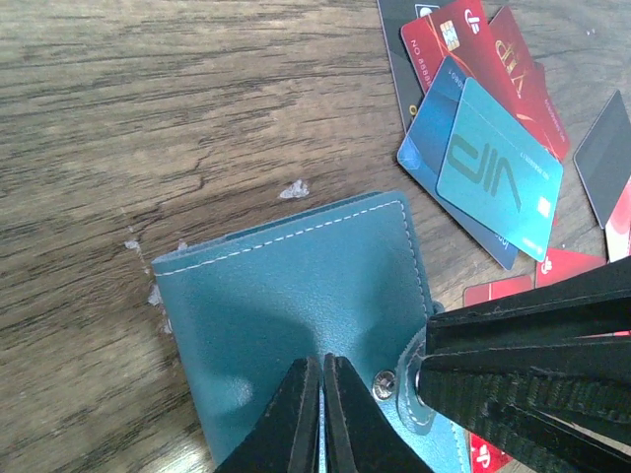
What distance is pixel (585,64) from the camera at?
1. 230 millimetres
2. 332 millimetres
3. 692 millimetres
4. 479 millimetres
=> 1
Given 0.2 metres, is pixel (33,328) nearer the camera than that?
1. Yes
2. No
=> 1
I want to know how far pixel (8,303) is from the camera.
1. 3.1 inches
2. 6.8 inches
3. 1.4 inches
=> 1
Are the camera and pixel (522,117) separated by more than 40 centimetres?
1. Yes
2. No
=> 2
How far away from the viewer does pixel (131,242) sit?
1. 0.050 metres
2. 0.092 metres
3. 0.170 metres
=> 2
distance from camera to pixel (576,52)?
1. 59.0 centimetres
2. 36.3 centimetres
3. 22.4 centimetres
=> 3
